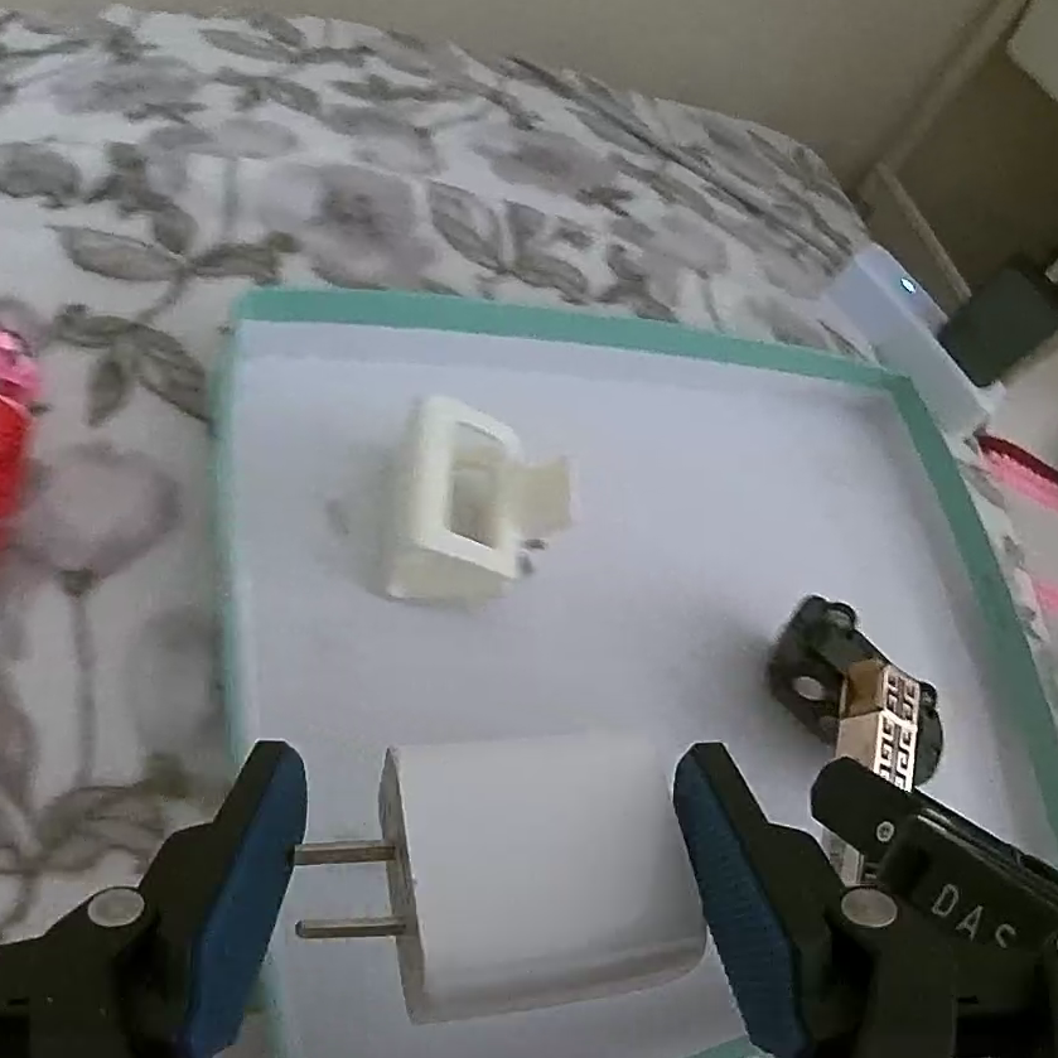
Which way should a wrist camera swing, right or left, to re-center its view from the silver-and-black patterned lighter to the white plug adapter?
left
Would the silver-and-black patterned lighter survive a crop that discards the left half of the image?
yes
Which direction should the silver-and-black patterned lighter be pushed, away from the camera or toward the camera, so it ends up the same distance from the lens as the white plug adapter?
toward the camera
